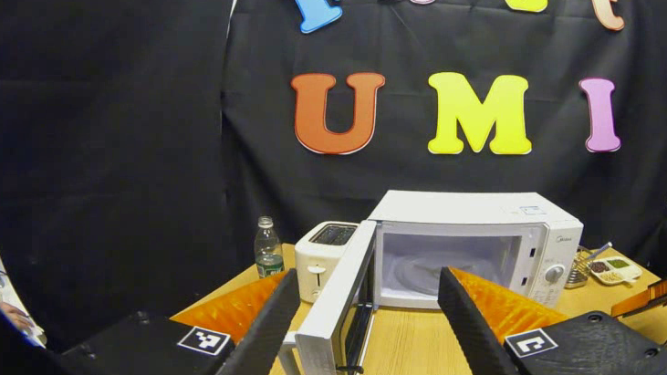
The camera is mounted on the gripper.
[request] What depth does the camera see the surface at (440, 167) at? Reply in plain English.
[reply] Measured from the camera, the surface at (440, 167) is 838 millimetres away.
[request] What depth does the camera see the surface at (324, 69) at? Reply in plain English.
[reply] Measured from the camera, the surface at (324, 69) is 873 millimetres away.
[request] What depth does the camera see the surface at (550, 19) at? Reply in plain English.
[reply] Measured from the camera, the surface at (550, 19) is 624 millimetres away.
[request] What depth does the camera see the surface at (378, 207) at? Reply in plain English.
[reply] Measured from the camera, the surface at (378, 207) is 582 millimetres away.
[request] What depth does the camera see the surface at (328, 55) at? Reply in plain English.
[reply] Measured from the camera, the surface at (328, 55) is 858 millimetres away.
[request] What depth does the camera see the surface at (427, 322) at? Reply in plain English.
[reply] Measured from the camera, the surface at (427, 322) is 501 millimetres away.
